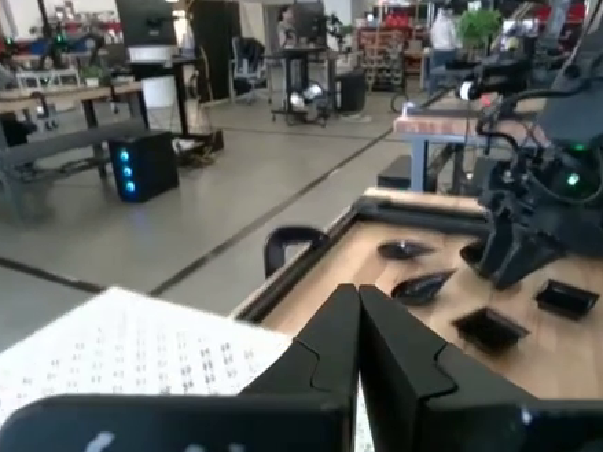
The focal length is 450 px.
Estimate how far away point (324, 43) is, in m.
5.873
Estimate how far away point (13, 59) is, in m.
3.360
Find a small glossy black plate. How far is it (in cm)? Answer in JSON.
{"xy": [489, 330], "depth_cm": 49.6}
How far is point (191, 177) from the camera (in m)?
4.193
